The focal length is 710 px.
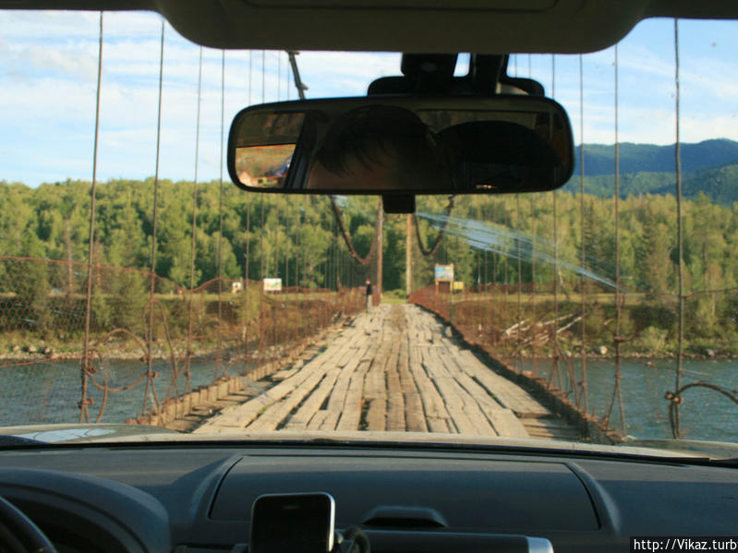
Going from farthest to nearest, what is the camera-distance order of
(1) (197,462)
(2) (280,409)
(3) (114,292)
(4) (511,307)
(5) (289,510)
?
(4) (511,307) > (3) (114,292) > (2) (280,409) > (1) (197,462) > (5) (289,510)

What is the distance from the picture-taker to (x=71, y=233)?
12.1 meters

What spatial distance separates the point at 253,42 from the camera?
120cm

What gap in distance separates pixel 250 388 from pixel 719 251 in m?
7.85

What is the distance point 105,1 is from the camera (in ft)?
4.20

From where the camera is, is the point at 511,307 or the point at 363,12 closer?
the point at 363,12

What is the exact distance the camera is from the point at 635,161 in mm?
7632

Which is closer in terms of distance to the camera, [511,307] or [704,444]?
[704,444]

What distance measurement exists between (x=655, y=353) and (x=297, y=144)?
7.78 metres

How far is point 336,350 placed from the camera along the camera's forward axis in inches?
525

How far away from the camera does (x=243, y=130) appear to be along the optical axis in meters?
1.69

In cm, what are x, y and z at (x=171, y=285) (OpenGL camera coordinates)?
(-189, -9, -680)

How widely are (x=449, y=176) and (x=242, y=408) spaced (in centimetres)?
455

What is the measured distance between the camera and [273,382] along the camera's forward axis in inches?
323

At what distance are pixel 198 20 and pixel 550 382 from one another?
650 centimetres

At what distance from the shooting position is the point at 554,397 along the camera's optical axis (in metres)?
6.26

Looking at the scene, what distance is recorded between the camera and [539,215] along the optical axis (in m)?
17.4

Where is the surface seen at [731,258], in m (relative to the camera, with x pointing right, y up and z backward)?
(5.59, 0.29, -11.08)

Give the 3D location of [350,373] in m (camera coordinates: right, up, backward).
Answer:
(-0.24, -1.26, -9.29)

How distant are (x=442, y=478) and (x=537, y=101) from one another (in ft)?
2.55

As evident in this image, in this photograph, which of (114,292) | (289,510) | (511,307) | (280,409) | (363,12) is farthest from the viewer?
(511,307)

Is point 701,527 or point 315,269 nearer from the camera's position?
point 701,527

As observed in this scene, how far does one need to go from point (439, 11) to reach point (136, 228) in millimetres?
11798
